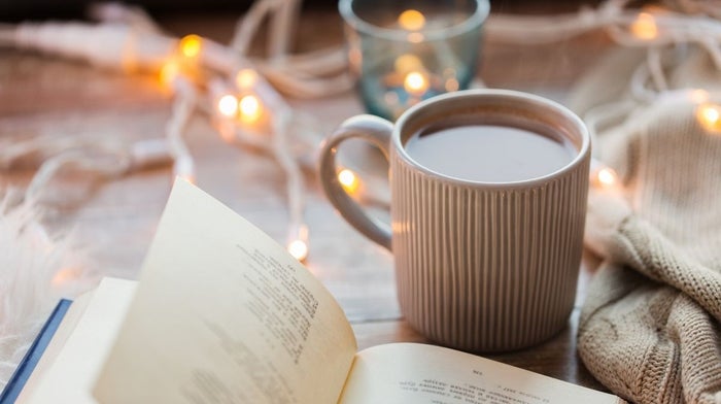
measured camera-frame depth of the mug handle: 64 centimetres.
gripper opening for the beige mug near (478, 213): 9 centimetres.
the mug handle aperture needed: 3 centimetres.
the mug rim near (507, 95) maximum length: 8 centimetres.
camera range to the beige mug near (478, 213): 58 centimetres.
